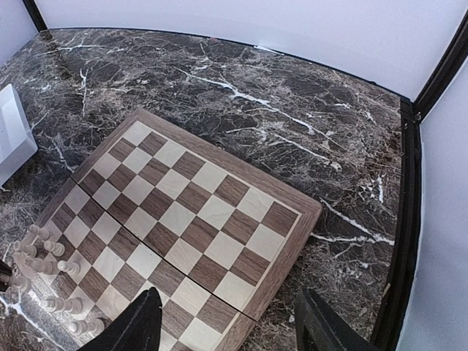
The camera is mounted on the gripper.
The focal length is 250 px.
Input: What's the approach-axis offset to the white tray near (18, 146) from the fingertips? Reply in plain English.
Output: 9.4 inches along the approach axis.
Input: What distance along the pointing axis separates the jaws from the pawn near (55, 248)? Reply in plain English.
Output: Around 4.4 inches to go.
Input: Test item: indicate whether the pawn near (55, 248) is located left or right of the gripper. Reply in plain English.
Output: Confirmed: left.
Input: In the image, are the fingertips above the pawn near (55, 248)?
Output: No.
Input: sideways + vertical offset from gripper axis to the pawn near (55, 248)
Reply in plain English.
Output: Move the gripper 7.7 inches to the left and 3.4 inches down.
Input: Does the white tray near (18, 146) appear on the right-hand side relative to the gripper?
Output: no
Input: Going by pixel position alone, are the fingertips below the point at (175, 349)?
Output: No.
